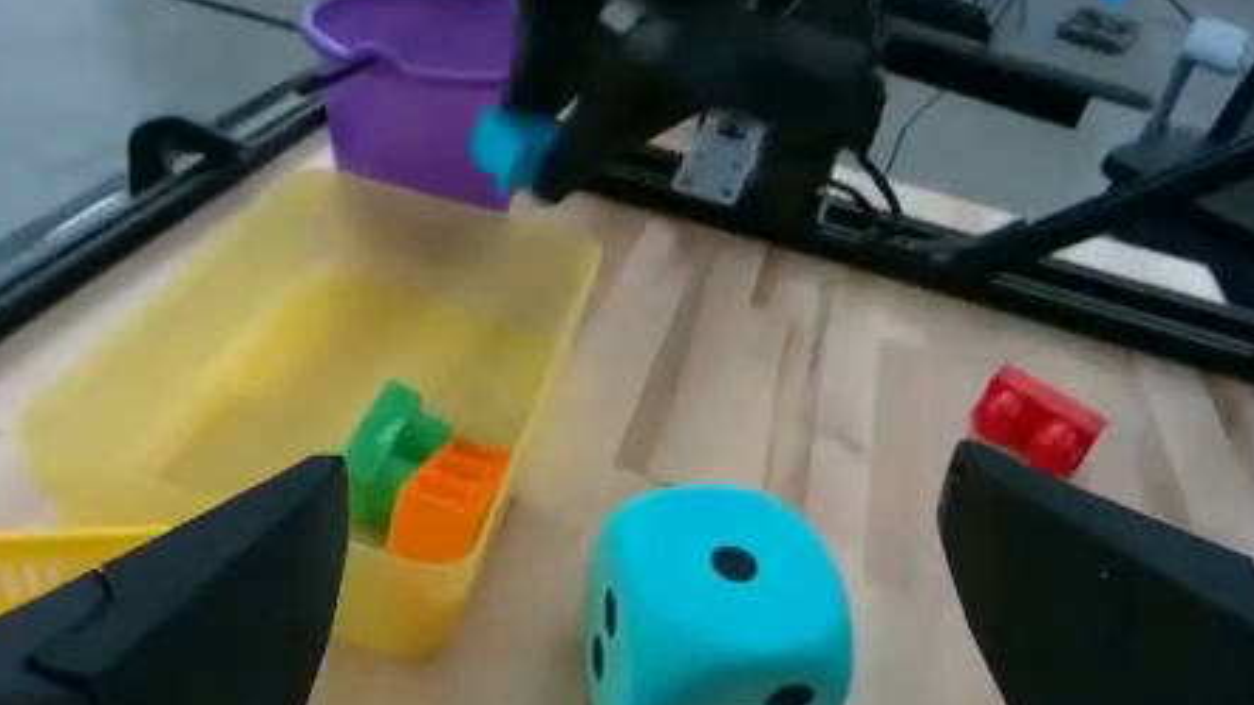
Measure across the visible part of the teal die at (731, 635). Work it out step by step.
Real size ≈ 9.6 cm
Endpoints: (584, 635), (850, 635)
Size in the image = 850 - 584 = 266 px
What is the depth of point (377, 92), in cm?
52.6
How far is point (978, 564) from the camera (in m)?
0.098
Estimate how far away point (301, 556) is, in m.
0.091
